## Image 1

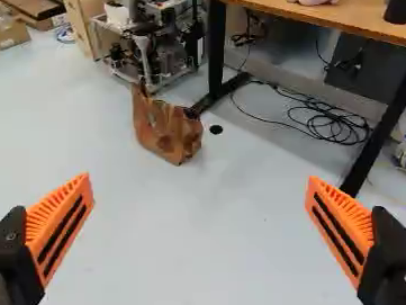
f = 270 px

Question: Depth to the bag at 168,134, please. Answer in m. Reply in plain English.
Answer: The camera is 1.23 m from the bag at 168,134.

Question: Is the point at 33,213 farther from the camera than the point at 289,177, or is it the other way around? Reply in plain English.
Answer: It's the point at 289,177.

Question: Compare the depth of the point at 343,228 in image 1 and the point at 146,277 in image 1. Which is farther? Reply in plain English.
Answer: It's the point at 146,277 in image 1.

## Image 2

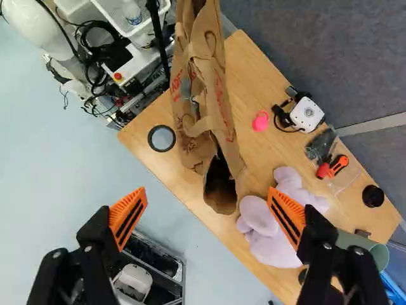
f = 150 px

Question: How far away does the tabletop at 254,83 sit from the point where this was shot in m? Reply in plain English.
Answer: Somewhere near 0.56 m.

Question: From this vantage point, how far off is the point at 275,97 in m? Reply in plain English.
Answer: Its depth is about 0.57 m.

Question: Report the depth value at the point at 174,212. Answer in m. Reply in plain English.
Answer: Its depth is about 1.20 m.

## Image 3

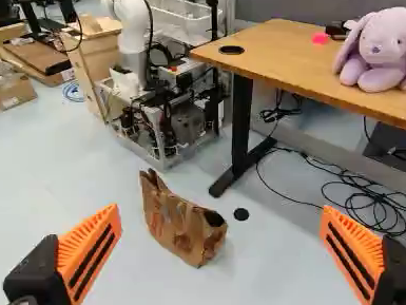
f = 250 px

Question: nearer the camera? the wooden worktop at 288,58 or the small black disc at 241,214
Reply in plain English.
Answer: The wooden worktop is in front.

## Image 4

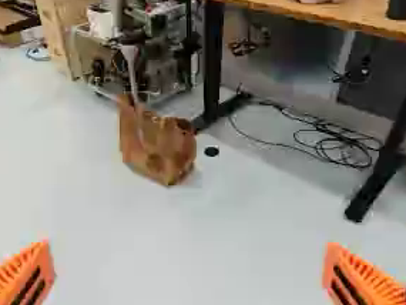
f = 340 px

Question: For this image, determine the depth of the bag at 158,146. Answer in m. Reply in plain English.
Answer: I'd say 1.40 m.

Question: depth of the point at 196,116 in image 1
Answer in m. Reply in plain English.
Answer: It's about 1.13 m away.

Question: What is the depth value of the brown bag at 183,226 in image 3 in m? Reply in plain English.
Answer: The brown bag at 183,226 in image 3 sits about 0.94 m away.

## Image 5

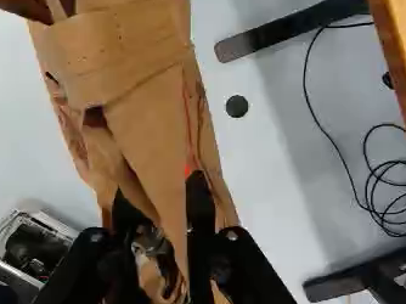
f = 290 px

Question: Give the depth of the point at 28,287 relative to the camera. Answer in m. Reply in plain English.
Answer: The point at 28,287 sits about 0.65 m away.

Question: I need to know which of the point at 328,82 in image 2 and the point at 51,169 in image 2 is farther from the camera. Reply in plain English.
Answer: The point at 51,169 in image 2, by depth.

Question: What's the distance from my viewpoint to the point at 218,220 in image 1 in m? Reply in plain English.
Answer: I'd estimate 1.10 m.

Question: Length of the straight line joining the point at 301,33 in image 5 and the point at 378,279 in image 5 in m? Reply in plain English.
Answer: ~0.84 m

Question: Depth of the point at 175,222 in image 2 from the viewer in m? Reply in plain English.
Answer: The depth is 1.20 m.

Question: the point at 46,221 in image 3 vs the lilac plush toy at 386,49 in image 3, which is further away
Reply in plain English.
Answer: The point at 46,221 in image 3, I'd say.

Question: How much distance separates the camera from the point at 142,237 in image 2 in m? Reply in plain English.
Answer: Close to 1.13 m.

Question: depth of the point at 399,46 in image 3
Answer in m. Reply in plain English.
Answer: The camera is 0.52 m from the point at 399,46 in image 3.

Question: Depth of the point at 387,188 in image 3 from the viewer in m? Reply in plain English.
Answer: About 1.23 m.

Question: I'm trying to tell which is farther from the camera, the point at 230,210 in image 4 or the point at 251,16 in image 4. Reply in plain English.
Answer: The point at 251,16 in image 4 lies farther out.

